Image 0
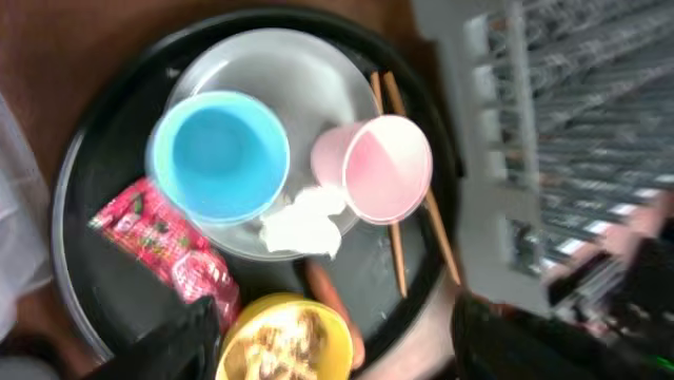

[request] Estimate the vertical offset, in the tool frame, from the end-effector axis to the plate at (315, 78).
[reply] up: 28 millimeters
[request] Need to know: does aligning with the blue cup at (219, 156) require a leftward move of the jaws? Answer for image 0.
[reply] yes
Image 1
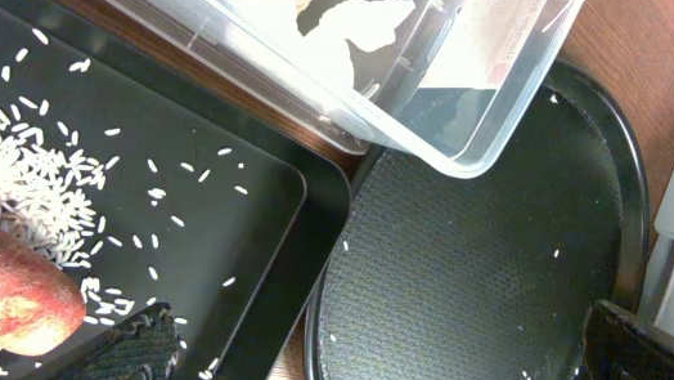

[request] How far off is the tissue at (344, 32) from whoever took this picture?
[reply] about 220 millimeters
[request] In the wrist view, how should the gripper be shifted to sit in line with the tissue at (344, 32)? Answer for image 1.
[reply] left: 20 millimeters / up: 43 millimeters
